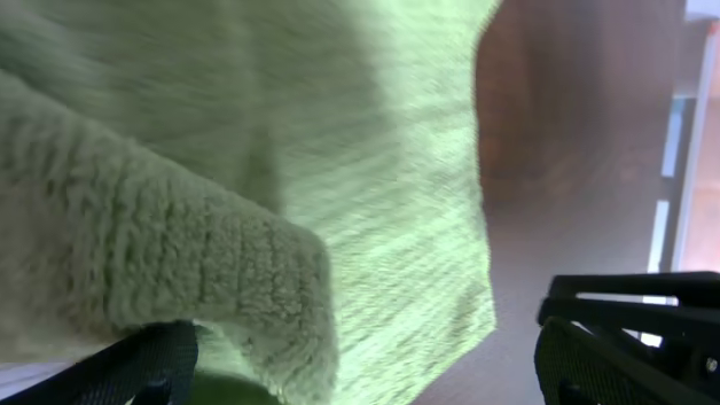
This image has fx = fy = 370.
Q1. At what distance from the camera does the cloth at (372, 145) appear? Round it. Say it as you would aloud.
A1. eighteen centimetres

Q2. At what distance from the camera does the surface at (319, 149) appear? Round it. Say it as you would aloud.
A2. sixteen centimetres

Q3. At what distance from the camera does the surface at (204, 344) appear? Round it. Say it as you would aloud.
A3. thirteen centimetres

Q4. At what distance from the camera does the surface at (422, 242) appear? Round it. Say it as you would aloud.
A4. twenty-two centimetres

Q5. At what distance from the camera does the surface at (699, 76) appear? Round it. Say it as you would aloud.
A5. eighty-four centimetres

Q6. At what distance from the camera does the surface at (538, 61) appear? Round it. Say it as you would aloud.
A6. twenty-eight centimetres

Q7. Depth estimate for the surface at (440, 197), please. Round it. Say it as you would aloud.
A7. twenty-two centimetres

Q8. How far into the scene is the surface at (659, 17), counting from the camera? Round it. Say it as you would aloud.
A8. fifty-one centimetres

